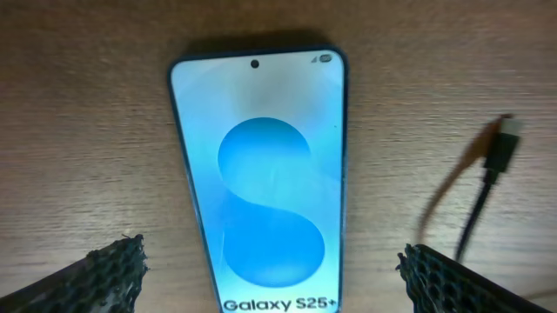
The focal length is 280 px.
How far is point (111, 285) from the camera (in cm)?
8.3
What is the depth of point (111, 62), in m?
0.12
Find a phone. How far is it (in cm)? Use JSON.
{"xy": [259, 100], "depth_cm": 12.0}
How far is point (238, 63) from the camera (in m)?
0.11
